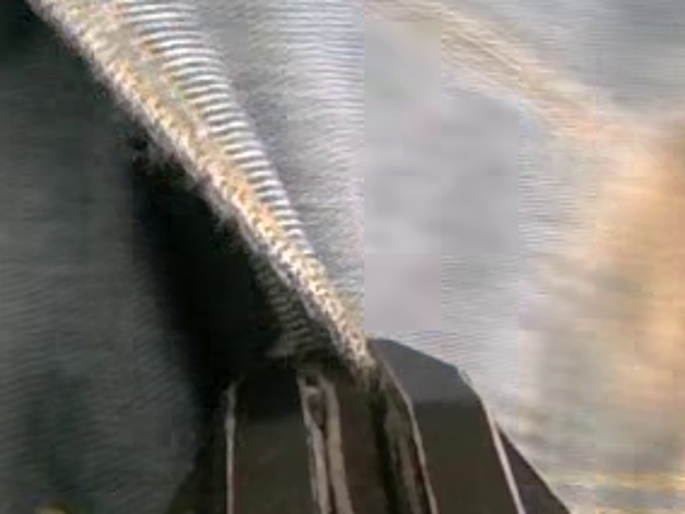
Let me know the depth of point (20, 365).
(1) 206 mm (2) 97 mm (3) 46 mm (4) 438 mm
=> (2) 97 mm
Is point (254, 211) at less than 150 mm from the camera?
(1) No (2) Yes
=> (2) Yes
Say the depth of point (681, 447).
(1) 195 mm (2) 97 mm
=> (1) 195 mm
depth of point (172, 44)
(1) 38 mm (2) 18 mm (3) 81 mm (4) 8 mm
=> (3) 81 mm
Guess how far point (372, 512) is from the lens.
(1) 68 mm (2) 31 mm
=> (1) 68 mm
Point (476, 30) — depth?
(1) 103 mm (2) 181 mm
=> (2) 181 mm
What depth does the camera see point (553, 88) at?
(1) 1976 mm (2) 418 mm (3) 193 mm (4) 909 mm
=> (3) 193 mm
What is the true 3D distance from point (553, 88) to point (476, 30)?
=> 22 mm
